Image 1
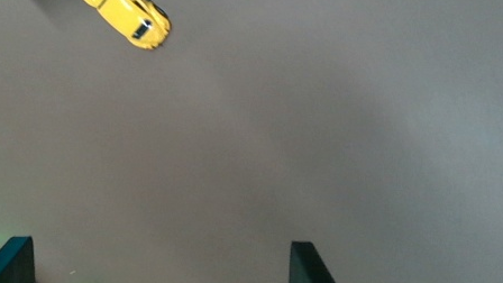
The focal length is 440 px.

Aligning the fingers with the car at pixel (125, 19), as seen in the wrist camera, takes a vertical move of 120mm up.
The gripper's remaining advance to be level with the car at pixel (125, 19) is 300mm.
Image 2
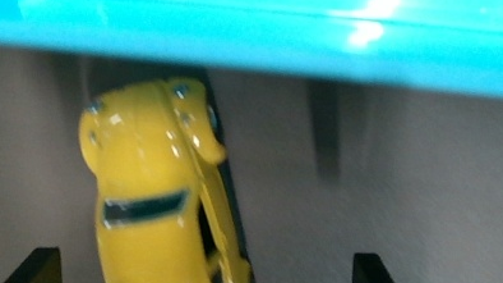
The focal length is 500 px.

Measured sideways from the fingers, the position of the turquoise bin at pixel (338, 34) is 43mm to the right.
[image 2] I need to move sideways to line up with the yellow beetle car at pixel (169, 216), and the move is 12mm to the left.
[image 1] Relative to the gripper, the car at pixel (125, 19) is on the left.
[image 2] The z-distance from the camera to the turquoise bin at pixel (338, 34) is 163mm.
